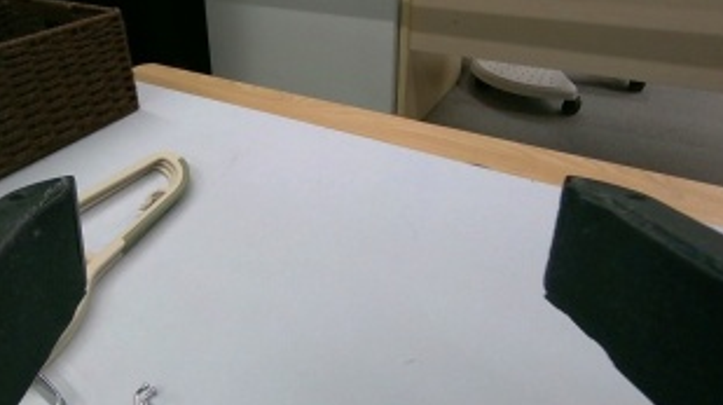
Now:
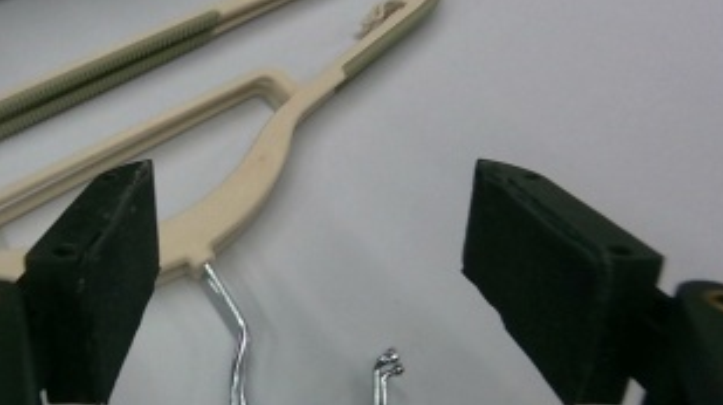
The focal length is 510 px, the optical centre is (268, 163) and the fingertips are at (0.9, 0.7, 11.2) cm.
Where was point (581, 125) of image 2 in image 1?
[273, 240]
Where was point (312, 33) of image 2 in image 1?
[108, 221]
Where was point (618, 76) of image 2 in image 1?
[295, 209]
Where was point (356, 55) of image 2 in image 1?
[133, 228]
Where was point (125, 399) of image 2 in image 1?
out of view
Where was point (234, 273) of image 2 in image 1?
[56, 375]
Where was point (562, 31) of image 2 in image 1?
[264, 190]
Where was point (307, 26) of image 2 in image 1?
[105, 217]
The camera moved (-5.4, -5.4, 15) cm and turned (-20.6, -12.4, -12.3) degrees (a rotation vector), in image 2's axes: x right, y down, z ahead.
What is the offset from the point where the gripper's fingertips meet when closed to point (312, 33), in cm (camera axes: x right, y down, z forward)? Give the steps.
In image 1: (108, 221)
Lens distortion: small
With the camera's turn undone = (108, 221) rotated by (20.6, 12.4, 12.3) degrees = (232, 13)
Shift in x = 232 − 312 = -80 px
Pixels from centre = 232 − 268 = -36 px
Depth = (focal length × move right − pixels from centre × move ahead) ÷ shift = (510 × (-5.4) − (-36) × 15) ÷ (-80) = (-2754 − (-540)) ÷ (-80) = -2214 ÷ (-80) = 27.7 cm
Right of the camera = (x − centre x) × depth ÷ focal length = (312 − 268) × 27.7 ÷ 510 = 2.4 cm
Down from the camera = (y − centre y) × depth ÷ focal length = (33 − 163) × 27.7 ÷ 510 = -7.1 cm
From the fingertips = (right, down, depth) − fingertips = (2.4, -7.1, 27.7) − (0.9, 0.7, 11.2) = (1.5, -7.8, 16.5) cm
Would the fingertips close on that exact spot? no
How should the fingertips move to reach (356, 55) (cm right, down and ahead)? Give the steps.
In image 1: (133, 228)
Lens distortion: small
With the camera's turn undone = (133, 228) rotated by (20.6, 12.4, 12.3) degrees = (254, 25)
Shift in x = 254 − 356 = -102 px
Pixels from centre = 254 − 268 = -14 px
Depth = (focal length × move right − pixels from centre × move ahead) ÷ shift = (510 × (-5.4) − (-14) × 15) ÷ (-102) = (-2754 − (-210)) ÷ (-102) = -2544 ÷ (-102) = 24.9 cm
Right of the camera = (x − centre x) × depth ÷ focal length = (356 − 268) × 24.9 ÷ 510 = 4.3 cm
Down from the camera = (y − centre y) × depth ÷ focal length = (55 − 163) × 24.9 ÷ 510 = -5.3 cm
From the fingertips = (right, down, depth) − fingertips = (4.3, -5.3, 24.9) − (0.9, 0.7, 11.2) = (3.4, -6.0, 13.7) cm
Would the fingertips close on that exact spot? no
